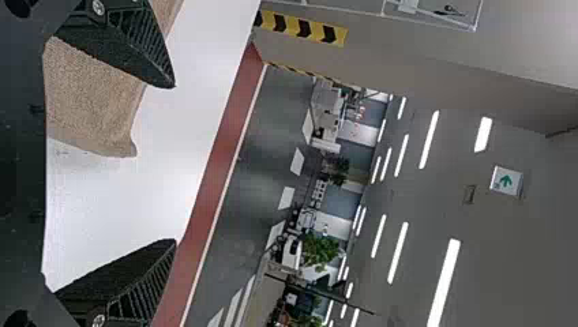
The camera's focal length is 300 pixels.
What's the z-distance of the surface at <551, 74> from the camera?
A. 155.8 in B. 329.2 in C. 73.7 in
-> C
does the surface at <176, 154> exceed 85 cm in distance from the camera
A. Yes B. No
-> B
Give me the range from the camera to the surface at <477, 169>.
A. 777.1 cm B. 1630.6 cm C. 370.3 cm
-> C
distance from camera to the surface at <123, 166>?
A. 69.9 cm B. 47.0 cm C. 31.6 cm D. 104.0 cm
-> C
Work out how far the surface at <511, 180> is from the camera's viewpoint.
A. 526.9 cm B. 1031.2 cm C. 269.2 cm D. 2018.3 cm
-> C
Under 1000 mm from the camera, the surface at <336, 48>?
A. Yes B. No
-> B
